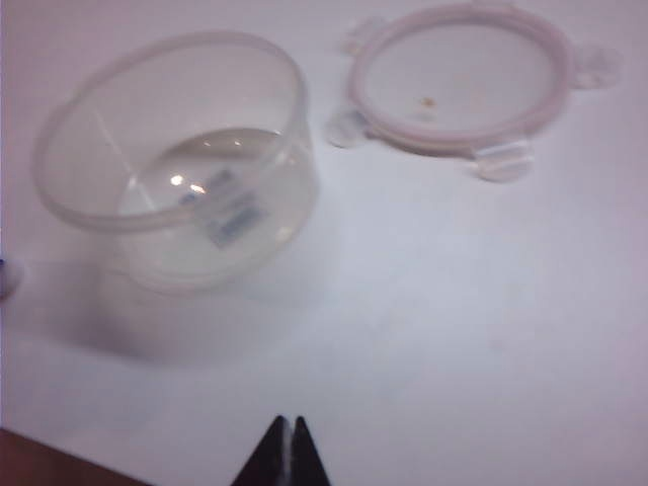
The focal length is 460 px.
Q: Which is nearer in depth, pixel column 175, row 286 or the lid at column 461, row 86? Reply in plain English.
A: Looks like pixel column 175, row 286.
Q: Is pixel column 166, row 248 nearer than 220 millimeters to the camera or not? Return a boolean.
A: False
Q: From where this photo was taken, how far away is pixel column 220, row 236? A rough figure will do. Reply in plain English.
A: Around 298 millimeters.
